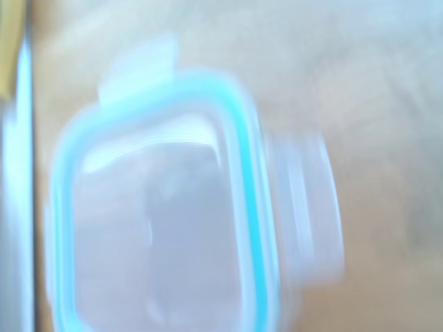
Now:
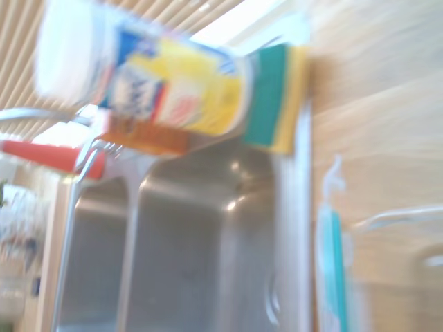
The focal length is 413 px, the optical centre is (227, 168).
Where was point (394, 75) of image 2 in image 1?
[103, 26]
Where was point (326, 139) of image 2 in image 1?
[47, 101]
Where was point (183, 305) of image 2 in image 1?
out of view
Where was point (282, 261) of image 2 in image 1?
[4, 247]
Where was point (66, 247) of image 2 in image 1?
out of view
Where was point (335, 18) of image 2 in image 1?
out of view
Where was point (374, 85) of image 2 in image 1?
[87, 38]
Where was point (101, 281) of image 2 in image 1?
out of view
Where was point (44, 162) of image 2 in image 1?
out of view
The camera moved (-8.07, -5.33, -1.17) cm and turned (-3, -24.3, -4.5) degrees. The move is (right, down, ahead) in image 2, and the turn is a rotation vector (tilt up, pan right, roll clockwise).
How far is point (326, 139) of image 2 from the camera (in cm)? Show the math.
Same point in image 1: (47, 101)
Lens distortion: small
Without the rotation = (47, 101) rotated by (3, 24.3, 4.5) degrees = (238, 78)
Disparity in x = 238 - 326 = -88 px
Pixels from centre = 238 - 227 = 11 px
Depth = (focal length * move right - pixels from centre * move ahead) / disparity = (413 * (-8.07) - 11 * (-1.17)) / (-88) = (-3332.91 - (-12.87)) / (-88) = -3320.04 / (-88) = 37.7 cm
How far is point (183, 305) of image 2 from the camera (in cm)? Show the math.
Same point in image 1: out of view, so can't triangulate
Depth by eye ~ 66.3 cm
